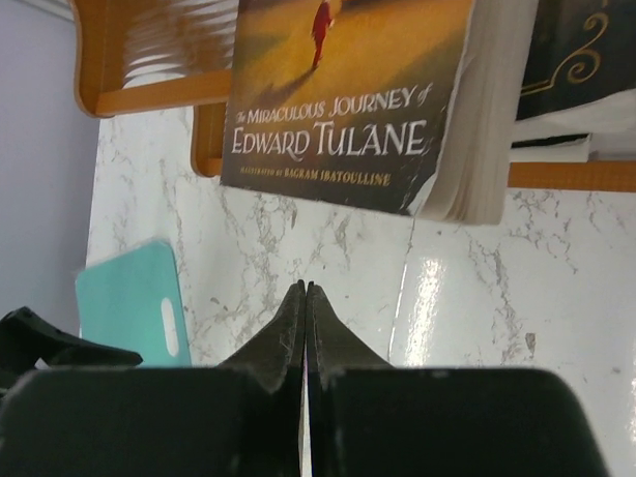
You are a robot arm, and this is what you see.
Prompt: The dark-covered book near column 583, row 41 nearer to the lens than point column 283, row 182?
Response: yes

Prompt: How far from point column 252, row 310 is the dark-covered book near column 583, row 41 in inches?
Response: 16.7in

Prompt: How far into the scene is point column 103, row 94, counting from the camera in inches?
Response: 14.5in

